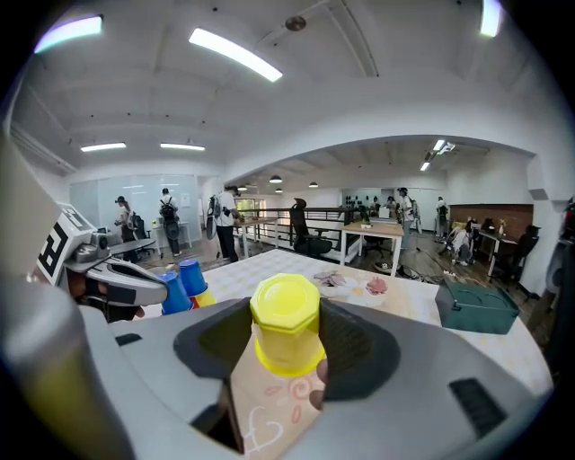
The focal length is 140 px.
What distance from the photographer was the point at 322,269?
58.3 centimetres

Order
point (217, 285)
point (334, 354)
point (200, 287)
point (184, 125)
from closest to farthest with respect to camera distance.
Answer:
point (334, 354) < point (200, 287) < point (217, 285) < point (184, 125)

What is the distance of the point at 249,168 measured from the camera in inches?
145.81

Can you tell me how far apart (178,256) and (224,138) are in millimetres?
3922

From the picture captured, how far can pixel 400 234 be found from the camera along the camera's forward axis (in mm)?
1300

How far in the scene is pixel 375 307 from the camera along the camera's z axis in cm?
32.0

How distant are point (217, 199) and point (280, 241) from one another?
1899 mm

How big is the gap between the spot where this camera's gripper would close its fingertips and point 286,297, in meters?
0.022

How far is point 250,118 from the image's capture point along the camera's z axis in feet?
10.130

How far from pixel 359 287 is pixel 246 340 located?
459mm

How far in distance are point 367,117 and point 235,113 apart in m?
3.152

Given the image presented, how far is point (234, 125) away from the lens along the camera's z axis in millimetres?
3251

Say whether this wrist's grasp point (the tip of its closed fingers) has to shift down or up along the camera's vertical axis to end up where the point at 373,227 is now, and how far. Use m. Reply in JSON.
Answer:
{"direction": "up", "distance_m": 0.145}

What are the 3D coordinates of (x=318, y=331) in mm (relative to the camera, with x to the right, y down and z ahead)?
(23, 71, 86)

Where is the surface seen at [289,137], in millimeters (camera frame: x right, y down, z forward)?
(61, -2132, 2625)

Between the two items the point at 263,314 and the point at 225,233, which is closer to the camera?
the point at 263,314

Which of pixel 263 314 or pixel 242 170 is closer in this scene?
pixel 263 314

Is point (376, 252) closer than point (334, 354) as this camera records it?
No

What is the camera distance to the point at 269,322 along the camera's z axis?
0.074m

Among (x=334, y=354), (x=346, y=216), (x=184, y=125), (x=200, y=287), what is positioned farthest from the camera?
(x=184, y=125)

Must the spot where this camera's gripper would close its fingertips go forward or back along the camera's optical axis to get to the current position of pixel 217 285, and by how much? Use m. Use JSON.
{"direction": "forward", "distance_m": 0.356}

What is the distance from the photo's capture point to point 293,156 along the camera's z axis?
2713 millimetres

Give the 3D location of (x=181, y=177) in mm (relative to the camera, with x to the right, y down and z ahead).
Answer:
(-3457, -1865, 3581)

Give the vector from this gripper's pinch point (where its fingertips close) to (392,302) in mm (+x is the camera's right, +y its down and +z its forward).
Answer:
(325, 152, 218)

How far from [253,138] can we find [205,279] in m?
4.126

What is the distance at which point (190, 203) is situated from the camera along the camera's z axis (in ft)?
13.030

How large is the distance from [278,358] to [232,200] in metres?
2.604
